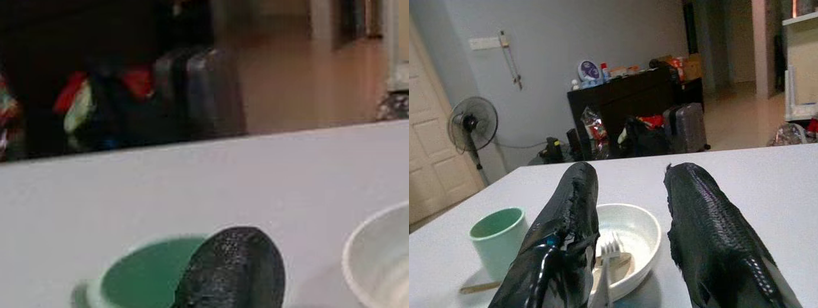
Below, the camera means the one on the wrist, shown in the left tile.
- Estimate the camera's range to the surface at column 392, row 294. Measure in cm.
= 33.5
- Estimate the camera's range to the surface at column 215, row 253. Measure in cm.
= 8.2
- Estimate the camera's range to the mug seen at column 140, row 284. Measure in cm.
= 32.6
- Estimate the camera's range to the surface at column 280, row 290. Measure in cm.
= 9.0
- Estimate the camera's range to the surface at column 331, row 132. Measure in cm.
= 69.0
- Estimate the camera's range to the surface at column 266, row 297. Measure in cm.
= 7.9
